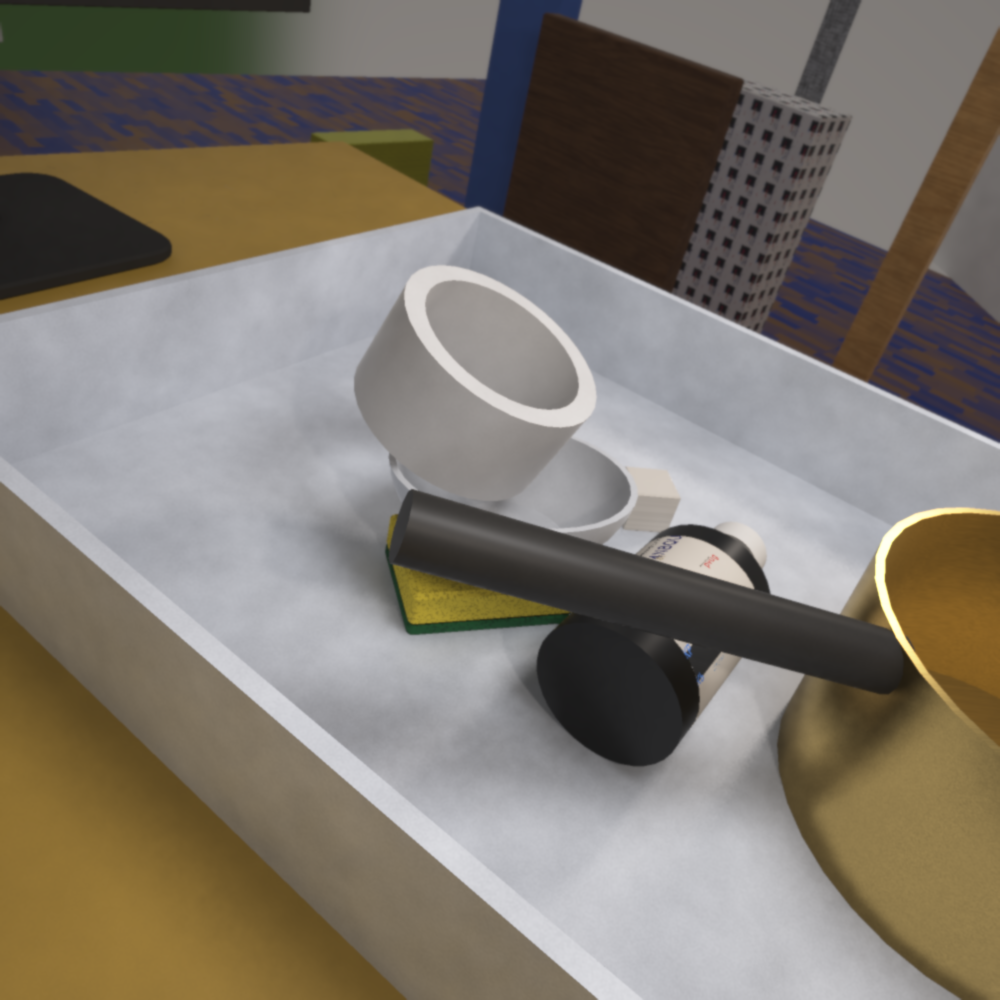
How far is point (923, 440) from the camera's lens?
476 millimetres

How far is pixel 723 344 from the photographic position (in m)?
0.526

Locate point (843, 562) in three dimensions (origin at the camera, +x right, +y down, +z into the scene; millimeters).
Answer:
(193, 35, 466)

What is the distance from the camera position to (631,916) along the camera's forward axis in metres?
0.278

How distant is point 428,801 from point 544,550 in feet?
0.388

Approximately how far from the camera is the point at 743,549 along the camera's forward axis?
351mm

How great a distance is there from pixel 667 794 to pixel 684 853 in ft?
0.079

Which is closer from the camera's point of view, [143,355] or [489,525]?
[489,525]

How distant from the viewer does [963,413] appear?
3037mm

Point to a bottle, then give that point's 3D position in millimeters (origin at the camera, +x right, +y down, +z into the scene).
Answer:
[641,672], at (50, 61, 295)

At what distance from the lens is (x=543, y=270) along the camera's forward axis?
583 mm

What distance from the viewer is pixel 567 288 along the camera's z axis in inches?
22.73

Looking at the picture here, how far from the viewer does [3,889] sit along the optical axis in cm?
24.9

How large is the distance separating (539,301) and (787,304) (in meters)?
3.299

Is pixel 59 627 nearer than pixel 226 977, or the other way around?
pixel 226 977

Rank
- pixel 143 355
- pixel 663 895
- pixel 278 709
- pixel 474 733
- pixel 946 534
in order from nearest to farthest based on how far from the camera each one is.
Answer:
pixel 278 709 < pixel 663 895 < pixel 474 733 < pixel 946 534 < pixel 143 355

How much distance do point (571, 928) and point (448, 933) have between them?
72 millimetres

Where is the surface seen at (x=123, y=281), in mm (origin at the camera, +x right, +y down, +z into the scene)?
(-256, -148, 564)
